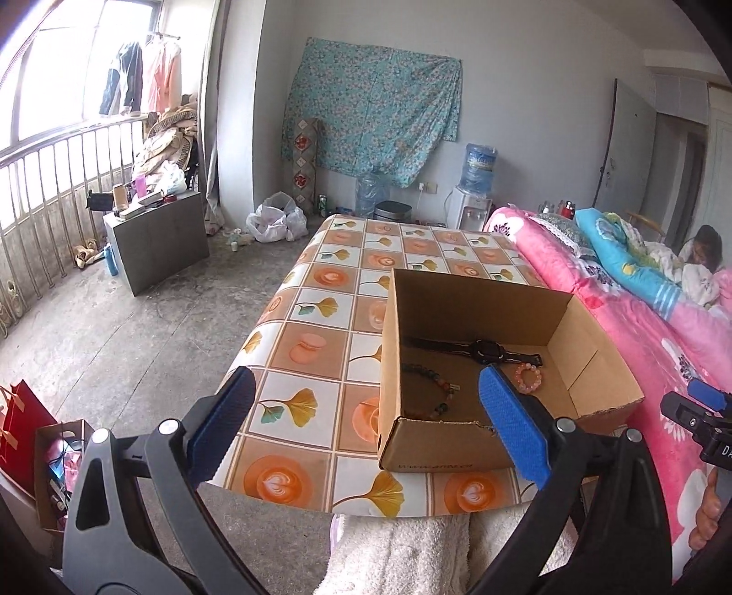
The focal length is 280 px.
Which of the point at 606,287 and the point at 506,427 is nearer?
the point at 506,427

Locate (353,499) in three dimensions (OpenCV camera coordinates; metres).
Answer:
(-0.014, 0.198, 0.214)

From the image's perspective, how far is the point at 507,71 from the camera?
1532 mm

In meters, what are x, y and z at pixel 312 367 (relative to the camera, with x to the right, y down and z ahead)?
(-0.072, 0.098, 0.349)

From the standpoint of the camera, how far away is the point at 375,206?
1913 millimetres

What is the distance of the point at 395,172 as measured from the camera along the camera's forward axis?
209.8 centimetres

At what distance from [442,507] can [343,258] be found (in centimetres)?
50.4

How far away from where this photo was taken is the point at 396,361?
0.229 m

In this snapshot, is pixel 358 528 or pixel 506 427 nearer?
pixel 506 427

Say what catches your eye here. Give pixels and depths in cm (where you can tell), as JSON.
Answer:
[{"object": "grey cabinet", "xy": [156, 243], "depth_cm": 113.0}, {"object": "tiled table", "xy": [320, 284], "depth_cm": 51.0}, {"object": "open cardboard box", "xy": [389, 348]}, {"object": "pink bead bracelet", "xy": [529, 378]}, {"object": "multicoloured bead bracelet", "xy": [430, 382]}, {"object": "black watch", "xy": [485, 351], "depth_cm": 38.2}]

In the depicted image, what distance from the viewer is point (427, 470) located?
0.781 feet

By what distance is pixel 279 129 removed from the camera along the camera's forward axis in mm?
1823

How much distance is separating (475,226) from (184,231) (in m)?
2.040

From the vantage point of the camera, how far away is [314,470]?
9.24 inches

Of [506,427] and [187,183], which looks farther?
[187,183]

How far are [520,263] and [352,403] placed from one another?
603mm

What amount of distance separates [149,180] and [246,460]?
1.852 metres

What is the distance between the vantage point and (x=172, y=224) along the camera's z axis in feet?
3.870
